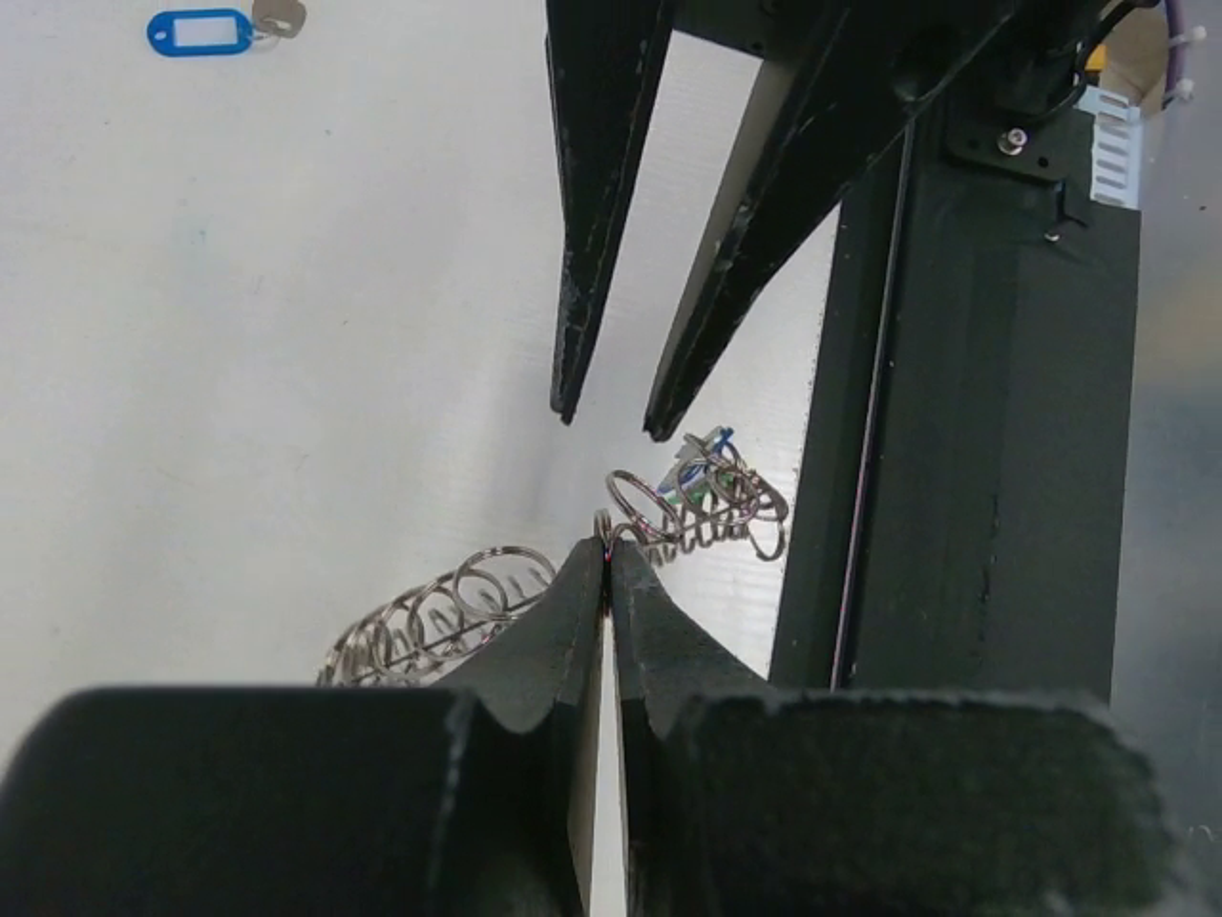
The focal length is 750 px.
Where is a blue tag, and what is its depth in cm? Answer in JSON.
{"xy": [180, 33], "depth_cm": 36.2}
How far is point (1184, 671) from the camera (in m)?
0.365
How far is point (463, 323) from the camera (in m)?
0.354
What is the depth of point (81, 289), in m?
0.335
